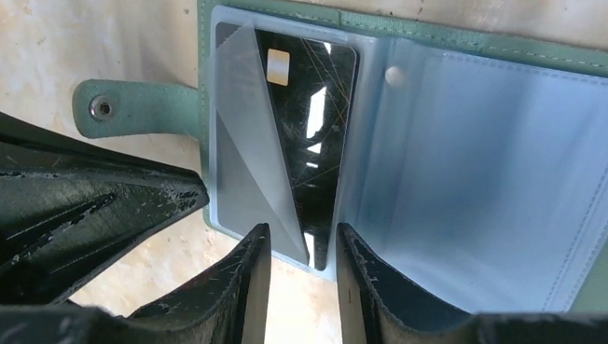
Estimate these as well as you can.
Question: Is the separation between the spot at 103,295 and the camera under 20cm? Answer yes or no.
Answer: no

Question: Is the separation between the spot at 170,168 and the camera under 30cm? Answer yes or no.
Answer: yes

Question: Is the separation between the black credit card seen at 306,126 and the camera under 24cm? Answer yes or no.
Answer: yes

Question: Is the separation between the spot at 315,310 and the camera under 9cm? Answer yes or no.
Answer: no

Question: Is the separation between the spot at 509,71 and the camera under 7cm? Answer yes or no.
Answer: no

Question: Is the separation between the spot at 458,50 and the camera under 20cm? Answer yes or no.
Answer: yes

